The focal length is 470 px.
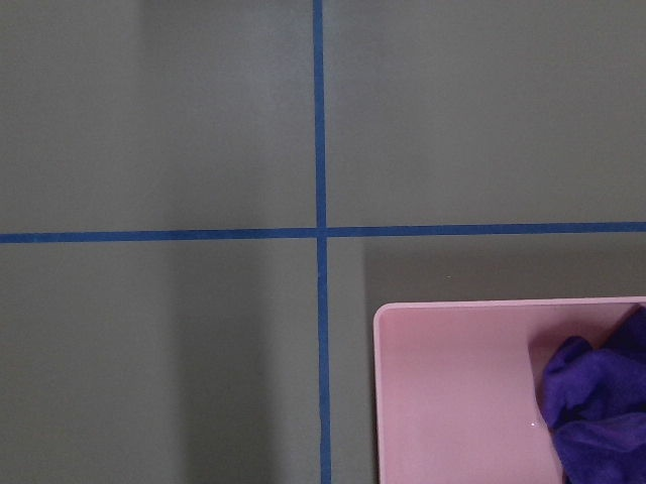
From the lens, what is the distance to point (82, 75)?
490 millimetres

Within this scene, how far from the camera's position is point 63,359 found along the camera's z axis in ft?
1.508

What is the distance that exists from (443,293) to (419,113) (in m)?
0.188

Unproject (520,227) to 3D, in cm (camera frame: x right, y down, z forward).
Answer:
(19.8, -1.3, 47.2)

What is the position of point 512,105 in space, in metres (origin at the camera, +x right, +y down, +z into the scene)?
(0.195, -0.141, 0.485)

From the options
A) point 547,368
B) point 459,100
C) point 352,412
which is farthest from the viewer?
point 459,100

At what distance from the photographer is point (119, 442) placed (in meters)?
0.451

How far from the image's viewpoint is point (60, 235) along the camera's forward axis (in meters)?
0.474

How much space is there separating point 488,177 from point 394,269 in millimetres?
135

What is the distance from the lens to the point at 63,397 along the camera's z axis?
455 mm

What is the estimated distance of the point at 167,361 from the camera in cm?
46.0

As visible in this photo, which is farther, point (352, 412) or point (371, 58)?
point (371, 58)

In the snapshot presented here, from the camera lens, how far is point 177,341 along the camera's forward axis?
0.462m

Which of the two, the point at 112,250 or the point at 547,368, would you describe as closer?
the point at 547,368

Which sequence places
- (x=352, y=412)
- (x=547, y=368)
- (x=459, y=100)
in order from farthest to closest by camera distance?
(x=459, y=100)
(x=352, y=412)
(x=547, y=368)

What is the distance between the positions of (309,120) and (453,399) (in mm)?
315

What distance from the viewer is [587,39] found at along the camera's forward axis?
0.490m

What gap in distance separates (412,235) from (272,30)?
0.859ft

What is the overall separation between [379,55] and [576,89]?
209 millimetres

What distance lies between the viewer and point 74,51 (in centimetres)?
49.3

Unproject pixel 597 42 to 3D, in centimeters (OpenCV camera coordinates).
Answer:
(28.8, -20.9, 49.0)

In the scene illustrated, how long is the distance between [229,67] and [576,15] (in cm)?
37.2
